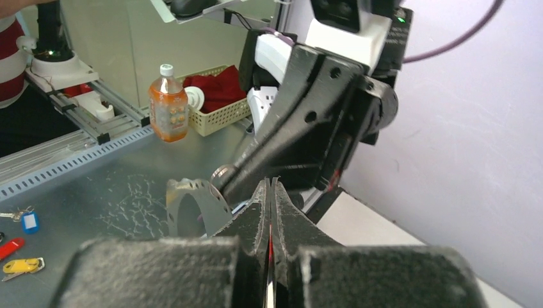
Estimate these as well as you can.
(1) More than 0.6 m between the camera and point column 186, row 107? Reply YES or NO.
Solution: YES.
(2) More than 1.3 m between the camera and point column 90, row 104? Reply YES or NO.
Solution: NO.
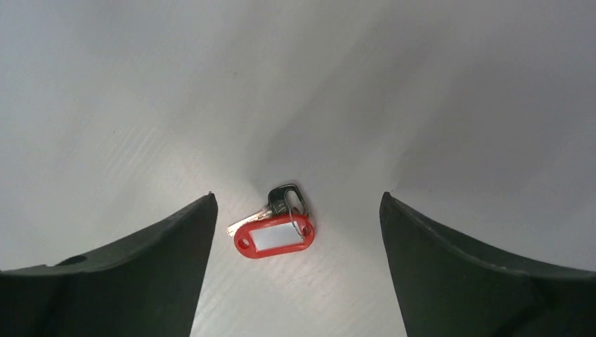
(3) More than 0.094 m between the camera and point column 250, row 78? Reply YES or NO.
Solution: YES.
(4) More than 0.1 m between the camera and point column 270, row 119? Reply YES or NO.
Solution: YES.
